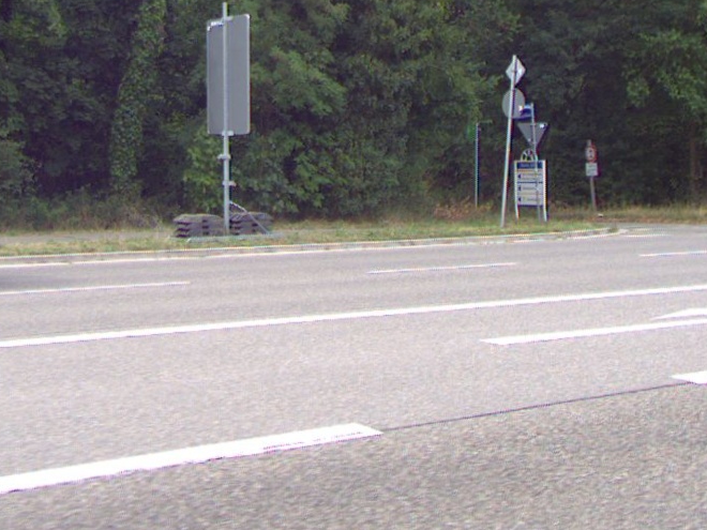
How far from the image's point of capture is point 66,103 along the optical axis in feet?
82.3

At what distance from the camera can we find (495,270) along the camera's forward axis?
48.7ft

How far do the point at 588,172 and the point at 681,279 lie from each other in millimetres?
28957

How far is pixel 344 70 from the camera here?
26.1 m

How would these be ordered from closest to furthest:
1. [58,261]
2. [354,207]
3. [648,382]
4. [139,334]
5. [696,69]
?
[648,382] → [139,334] → [58,261] → [354,207] → [696,69]

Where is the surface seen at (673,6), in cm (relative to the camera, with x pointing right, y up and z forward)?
(1007, 809, 3641)

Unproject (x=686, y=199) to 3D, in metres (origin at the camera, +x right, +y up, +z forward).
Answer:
(10.65, 2.21, 38.14)

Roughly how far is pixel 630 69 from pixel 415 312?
29.4m

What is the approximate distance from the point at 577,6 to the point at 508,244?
2912cm

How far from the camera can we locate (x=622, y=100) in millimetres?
44757

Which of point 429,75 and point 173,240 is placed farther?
point 429,75

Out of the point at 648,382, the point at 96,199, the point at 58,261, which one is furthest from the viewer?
the point at 96,199

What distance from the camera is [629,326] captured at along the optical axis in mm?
10207

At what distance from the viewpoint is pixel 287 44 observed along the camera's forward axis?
962 inches

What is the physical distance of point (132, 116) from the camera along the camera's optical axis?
25438 millimetres

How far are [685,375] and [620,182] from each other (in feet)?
116

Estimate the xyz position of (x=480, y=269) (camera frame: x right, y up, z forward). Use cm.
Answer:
(163, -3, 1509)

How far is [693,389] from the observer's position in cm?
774

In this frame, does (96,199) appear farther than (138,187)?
No

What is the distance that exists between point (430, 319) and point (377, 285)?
2625mm

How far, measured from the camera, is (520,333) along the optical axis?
9.57 m

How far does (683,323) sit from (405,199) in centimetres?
1906
